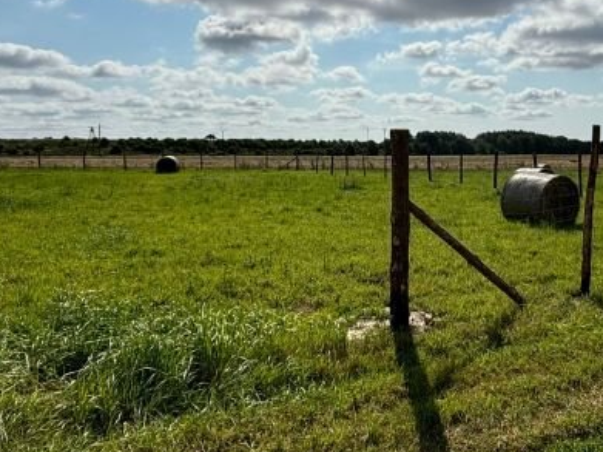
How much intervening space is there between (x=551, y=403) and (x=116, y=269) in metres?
8.04

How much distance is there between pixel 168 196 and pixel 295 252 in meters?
11.7

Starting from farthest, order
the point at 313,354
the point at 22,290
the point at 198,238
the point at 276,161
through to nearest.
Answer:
1. the point at 276,161
2. the point at 198,238
3. the point at 22,290
4. the point at 313,354

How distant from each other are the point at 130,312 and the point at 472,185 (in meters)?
23.9

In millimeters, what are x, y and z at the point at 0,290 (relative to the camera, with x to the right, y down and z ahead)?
(-4261, 899, 9442)

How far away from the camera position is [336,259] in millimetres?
11239

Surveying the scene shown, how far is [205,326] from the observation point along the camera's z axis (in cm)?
693

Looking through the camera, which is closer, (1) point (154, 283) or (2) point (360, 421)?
(2) point (360, 421)

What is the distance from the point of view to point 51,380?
6210 mm

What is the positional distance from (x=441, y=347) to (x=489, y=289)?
2.50 metres

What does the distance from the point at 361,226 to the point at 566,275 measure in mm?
6791

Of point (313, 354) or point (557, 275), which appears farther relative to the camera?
point (557, 275)

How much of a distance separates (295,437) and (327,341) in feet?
6.23

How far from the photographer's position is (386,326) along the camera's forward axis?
24.2ft

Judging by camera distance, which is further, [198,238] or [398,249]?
[198,238]

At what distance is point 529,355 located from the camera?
6198 millimetres

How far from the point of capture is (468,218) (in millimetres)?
16308

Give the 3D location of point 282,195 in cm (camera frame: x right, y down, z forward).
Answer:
(-46, -129, 2273)

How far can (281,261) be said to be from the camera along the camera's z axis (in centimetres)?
1123

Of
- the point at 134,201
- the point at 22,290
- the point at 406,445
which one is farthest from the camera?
the point at 134,201

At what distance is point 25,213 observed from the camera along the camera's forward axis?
18.4 meters

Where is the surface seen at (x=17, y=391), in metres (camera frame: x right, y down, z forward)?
(-2.52, 1.50, 6.00)

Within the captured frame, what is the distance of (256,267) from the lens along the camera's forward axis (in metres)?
10.9
